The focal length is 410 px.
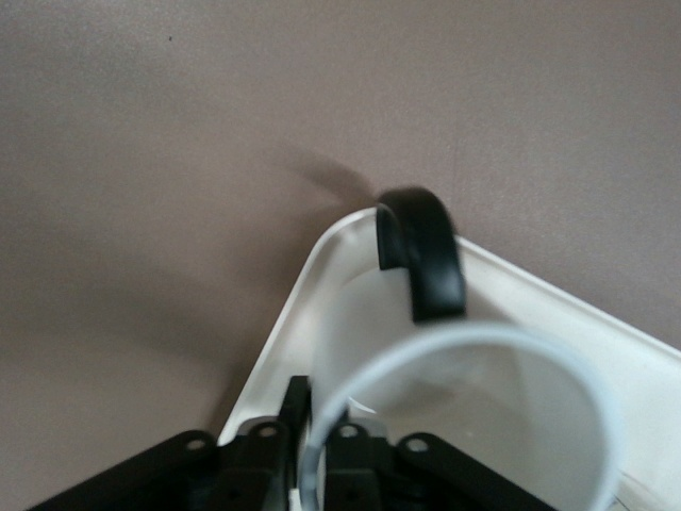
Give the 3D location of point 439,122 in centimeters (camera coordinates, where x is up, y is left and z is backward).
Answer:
(5.8, -4.1, -17.6)

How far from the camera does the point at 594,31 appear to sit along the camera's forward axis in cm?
17.3

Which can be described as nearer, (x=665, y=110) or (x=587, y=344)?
(x=665, y=110)

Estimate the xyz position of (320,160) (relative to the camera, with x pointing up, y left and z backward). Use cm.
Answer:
(4.2, 1.0, -17.4)

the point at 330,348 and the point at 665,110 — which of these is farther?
the point at 665,110

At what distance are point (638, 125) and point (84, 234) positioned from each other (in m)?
0.248

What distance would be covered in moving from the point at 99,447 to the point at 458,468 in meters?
0.179

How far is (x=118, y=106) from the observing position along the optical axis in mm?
159

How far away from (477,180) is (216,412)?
0.164 meters

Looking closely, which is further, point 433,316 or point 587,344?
point 587,344

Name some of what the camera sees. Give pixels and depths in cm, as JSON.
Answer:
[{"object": "black handle", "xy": [422, 250], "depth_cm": 10.9}]

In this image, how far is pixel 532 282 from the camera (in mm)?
198

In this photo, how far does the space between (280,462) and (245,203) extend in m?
0.105

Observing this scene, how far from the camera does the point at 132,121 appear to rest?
0.161 m

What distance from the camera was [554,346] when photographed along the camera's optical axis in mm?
150

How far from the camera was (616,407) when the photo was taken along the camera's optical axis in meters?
0.222

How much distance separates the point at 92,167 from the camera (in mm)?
164

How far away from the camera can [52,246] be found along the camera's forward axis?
0.170 meters
